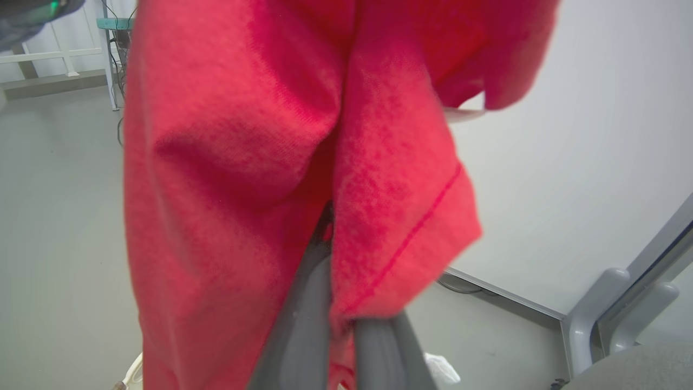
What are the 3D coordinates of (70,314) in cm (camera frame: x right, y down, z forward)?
(-59.5, 26.6, 53.9)

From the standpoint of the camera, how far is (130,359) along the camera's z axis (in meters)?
0.48

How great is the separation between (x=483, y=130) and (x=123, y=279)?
2.863 ft

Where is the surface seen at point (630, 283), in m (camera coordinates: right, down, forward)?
(0.542, 0.172, 0.471)

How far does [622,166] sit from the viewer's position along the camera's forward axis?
40.4 centimetres

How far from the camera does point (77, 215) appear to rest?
0.80 m

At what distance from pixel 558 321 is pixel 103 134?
195.6cm

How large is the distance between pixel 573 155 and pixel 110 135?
176.7 cm

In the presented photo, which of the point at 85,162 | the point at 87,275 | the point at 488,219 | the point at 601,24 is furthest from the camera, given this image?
the point at 85,162

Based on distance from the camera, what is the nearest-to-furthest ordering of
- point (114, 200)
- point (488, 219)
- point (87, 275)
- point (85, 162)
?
point (488, 219)
point (87, 275)
point (114, 200)
point (85, 162)

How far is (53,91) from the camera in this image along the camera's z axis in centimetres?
159.0

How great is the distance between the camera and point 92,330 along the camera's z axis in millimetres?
519

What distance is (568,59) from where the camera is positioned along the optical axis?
0.38m

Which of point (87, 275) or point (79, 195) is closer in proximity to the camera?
point (87, 275)

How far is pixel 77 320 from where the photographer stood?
53.0cm

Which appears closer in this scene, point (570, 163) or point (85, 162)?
point (570, 163)

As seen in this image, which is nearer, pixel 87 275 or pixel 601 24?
pixel 601 24

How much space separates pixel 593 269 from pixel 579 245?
0.06 metres

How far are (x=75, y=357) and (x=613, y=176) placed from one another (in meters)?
1.02

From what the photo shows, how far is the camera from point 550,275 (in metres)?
0.54

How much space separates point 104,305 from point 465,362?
796 millimetres

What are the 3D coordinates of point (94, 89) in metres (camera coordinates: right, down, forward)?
(-1.827, -0.754, 1.853)

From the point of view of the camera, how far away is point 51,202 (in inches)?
32.81
